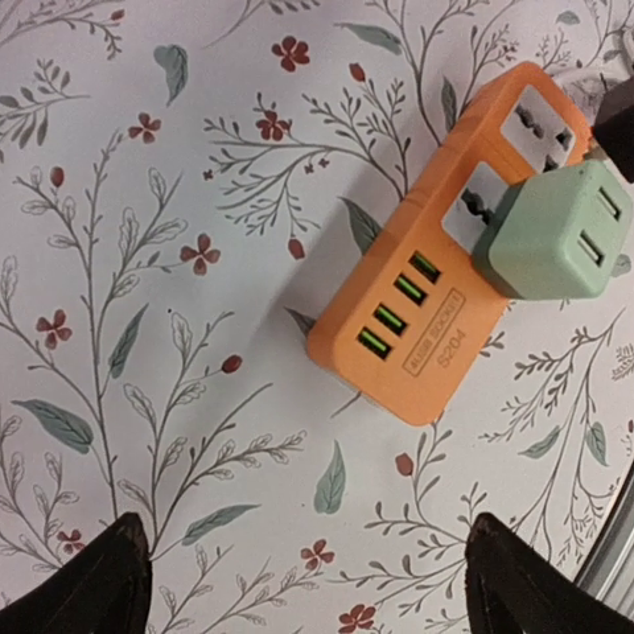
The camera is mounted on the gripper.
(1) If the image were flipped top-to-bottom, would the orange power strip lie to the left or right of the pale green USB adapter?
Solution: left
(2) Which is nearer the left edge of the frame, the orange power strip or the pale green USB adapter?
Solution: the orange power strip
